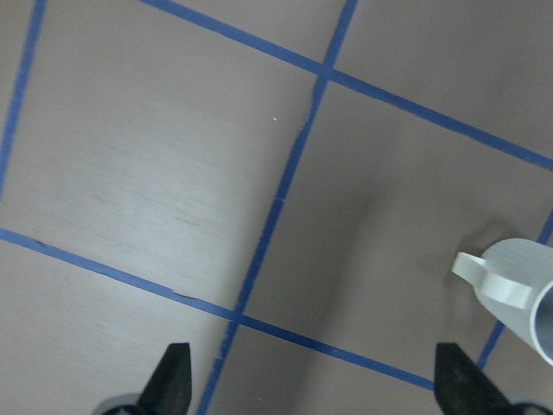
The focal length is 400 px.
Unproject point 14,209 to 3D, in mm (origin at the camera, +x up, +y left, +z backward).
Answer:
(-3, 278, -416)

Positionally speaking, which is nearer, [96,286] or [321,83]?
[321,83]

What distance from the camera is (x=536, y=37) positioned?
36.9 centimetres

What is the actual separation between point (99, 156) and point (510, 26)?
0.414 meters

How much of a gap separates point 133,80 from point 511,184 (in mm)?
383

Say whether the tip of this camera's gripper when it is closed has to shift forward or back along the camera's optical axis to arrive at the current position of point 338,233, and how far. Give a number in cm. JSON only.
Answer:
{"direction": "forward", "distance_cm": 24.2}

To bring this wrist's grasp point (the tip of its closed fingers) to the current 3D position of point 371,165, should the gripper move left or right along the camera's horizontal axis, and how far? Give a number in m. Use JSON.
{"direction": "right", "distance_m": 0.077}

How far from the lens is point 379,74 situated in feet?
1.248

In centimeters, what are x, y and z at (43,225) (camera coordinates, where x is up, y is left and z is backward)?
(-1.9, 24.7, -41.7)

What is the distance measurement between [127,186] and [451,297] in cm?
34.8

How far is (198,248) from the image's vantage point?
412 mm

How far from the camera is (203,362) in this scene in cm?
42.8

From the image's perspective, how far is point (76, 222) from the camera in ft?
1.360

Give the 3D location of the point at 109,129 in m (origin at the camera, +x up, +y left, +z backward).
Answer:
(0.078, 0.171, -0.400)

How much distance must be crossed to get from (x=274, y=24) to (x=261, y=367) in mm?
347

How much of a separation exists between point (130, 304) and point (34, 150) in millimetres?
186

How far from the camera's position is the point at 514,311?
33.2 centimetres

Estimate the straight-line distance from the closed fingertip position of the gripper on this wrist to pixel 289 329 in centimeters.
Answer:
26.7

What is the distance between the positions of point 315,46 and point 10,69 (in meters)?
0.304

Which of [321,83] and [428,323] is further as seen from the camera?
[428,323]

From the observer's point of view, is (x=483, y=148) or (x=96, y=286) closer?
(x=483, y=148)

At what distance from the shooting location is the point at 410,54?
37.7 centimetres

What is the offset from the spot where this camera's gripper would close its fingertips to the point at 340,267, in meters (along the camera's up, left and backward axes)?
(-0.003, -0.050, -0.247)

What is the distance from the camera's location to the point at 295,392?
427 millimetres

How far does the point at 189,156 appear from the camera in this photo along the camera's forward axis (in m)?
0.400
